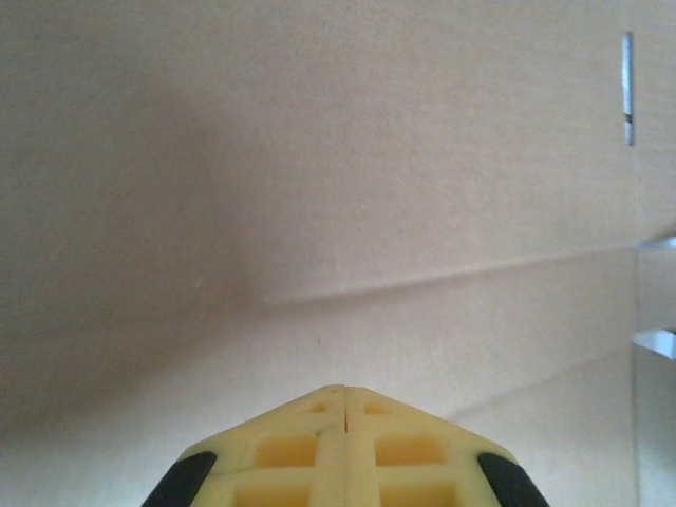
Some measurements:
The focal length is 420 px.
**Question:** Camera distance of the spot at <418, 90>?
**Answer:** 5.7 inches

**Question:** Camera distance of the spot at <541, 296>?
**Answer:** 7.1 inches

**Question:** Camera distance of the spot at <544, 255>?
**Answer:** 7.2 inches

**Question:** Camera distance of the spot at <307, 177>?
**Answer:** 4.9 inches

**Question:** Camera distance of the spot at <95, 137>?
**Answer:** 3.8 inches

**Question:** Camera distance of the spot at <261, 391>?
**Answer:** 4.7 inches

